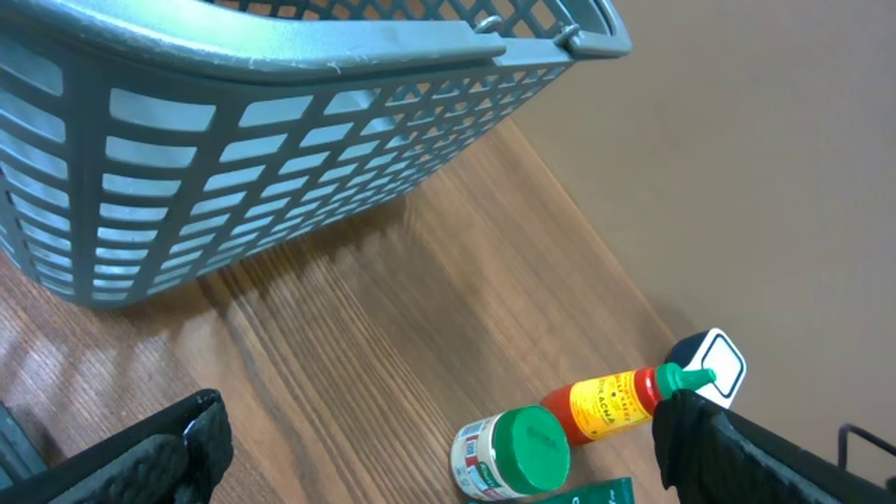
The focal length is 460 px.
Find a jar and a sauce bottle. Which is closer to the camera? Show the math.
Jar: pixel (511, 447), depth: about 34.6 cm
Sauce bottle: pixel (598, 406), depth: about 44.3 cm
Depths: 34.6 < 44.3
Closer to the camera: jar
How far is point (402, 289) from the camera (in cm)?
46.2
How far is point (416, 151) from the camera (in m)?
0.328
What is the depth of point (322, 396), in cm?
35.9
